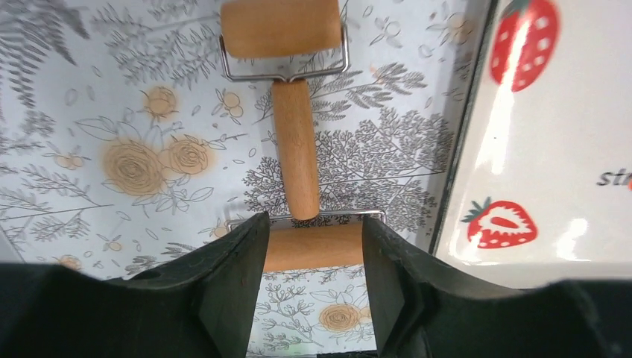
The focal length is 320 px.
If the robot grabbed the printed strawberry at [528, 31] when it meant to grab the roller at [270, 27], did it err to the left or right?

right

To bring the roller into the middle of the view after focusing on the printed strawberry at [528, 31], should I tell the operator to pan left or right?

left

